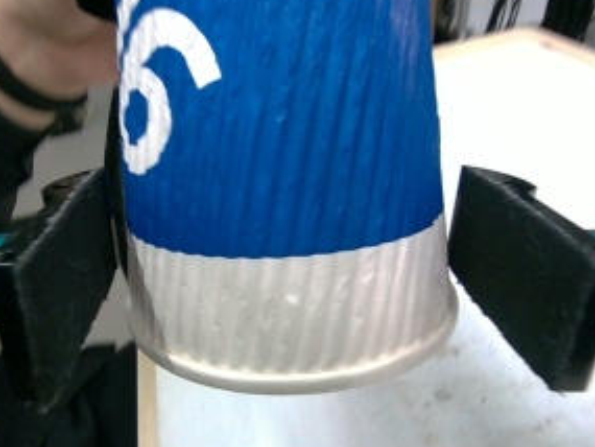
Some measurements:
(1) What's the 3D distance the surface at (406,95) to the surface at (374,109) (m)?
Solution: Between the surface at (406,95) and the surface at (374,109), the distance is 0.007 m.
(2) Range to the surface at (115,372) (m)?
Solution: The surface at (115,372) has a depth from the camera of 0.380 m.
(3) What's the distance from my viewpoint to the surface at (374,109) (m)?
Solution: The camera is separated from the surface at (374,109) by 0.075 m.
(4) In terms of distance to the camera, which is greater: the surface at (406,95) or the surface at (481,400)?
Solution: Between the surface at (406,95) and the surface at (481,400), the object deeper in the scene is the surface at (481,400).
